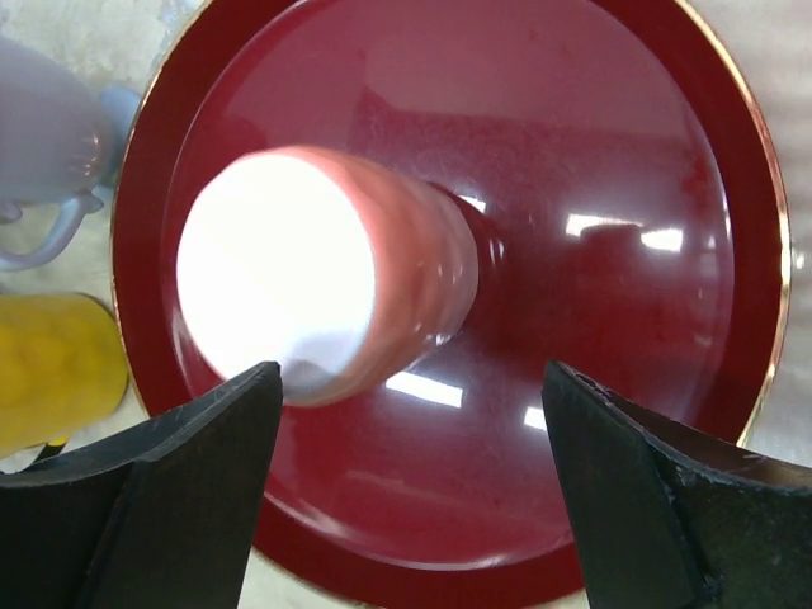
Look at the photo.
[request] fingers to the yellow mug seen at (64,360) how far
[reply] 0.217 m
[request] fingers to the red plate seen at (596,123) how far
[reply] 0.126 m
